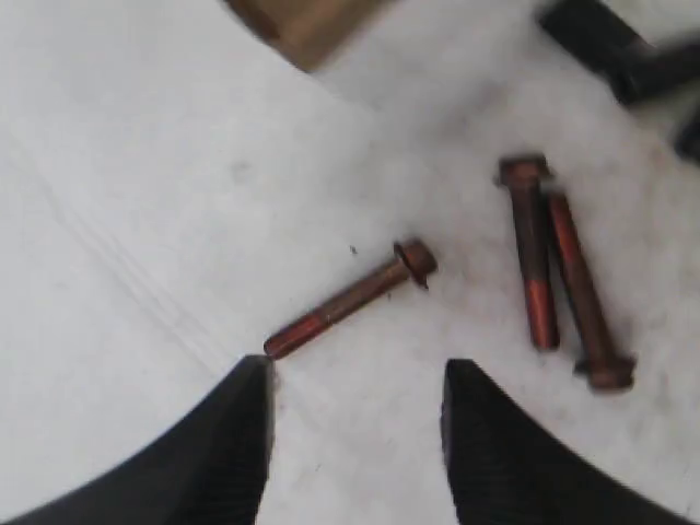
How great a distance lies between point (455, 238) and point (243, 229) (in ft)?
0.265

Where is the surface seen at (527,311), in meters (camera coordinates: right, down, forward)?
(0.060, 0.025, 0.184)

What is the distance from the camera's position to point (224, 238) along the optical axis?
8.29 inches

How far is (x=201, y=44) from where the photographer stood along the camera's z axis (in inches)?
8.22

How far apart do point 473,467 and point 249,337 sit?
126 millimetres

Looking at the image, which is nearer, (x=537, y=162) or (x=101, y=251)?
(x=537, y=162)

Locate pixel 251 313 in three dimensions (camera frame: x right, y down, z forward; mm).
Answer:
(-39, 29, 210)

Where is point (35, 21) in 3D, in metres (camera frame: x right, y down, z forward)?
(-0.127, -0.088, 0.219)

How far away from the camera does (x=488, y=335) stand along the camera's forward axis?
196mm

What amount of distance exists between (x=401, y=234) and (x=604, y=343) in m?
0.077

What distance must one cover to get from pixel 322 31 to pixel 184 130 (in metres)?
0.068

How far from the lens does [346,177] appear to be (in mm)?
203

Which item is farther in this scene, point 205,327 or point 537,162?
point 205,327

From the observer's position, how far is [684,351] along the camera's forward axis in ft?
0.608

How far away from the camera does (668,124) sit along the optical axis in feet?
0.604

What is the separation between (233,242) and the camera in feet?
0.689

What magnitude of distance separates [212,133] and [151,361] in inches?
3.71

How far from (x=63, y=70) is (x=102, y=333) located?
4.20 inches

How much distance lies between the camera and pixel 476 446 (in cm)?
9.9

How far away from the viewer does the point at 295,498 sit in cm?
21.3
